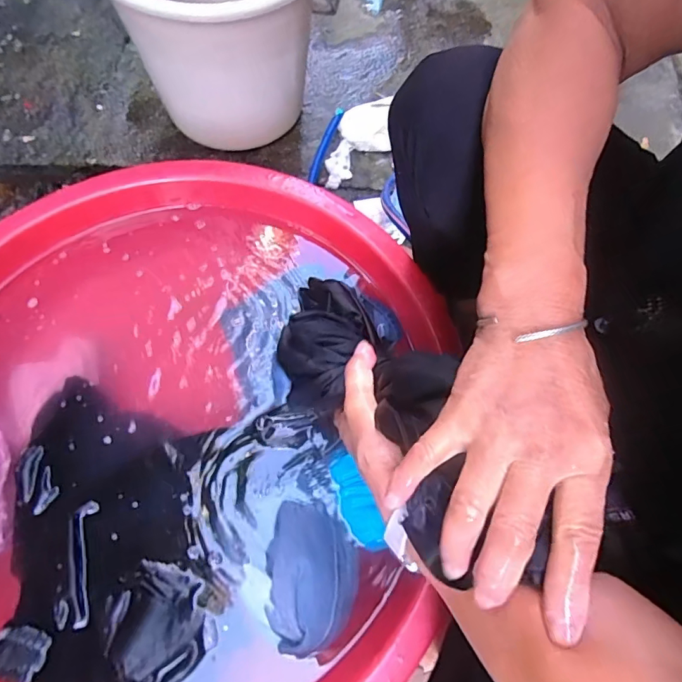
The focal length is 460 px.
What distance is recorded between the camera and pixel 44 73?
0.834m

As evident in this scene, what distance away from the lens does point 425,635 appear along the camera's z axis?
467 millimetres

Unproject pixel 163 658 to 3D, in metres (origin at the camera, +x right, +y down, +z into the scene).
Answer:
(-0.174, 0.306, 0.491)

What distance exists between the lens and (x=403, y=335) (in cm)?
60.7

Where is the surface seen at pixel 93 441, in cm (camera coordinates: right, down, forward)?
(-28.5, 11.1, 54.6)

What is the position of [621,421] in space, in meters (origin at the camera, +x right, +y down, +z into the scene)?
(0.171, 0.046, 0.283)

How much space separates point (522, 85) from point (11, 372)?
0.638m

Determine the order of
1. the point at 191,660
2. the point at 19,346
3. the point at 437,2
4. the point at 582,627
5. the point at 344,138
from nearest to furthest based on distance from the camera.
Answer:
the point at 582,627, the point at 191,660, the point at 19,346, the point at 344,138, the point at 437,2

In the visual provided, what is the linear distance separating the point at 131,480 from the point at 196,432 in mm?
84

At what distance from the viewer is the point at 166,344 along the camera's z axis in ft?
1.916

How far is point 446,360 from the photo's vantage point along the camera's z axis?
0.337 m

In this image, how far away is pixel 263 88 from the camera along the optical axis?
657 millimetres

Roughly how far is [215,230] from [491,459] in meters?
0.505

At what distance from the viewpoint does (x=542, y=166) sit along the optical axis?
0.837ft

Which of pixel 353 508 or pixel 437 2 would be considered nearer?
pixel 353 508

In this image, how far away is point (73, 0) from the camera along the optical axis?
2.863 feet

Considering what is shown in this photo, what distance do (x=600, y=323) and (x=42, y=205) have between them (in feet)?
2.087

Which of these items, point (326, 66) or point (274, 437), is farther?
point (326, 66)

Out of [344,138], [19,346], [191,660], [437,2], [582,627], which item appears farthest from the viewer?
[437,2]

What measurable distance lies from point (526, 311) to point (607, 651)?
0.160 meters

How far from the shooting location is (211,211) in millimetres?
635

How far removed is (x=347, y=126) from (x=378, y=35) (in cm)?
27.4

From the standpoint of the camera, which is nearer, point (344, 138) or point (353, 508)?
point (353, 508)
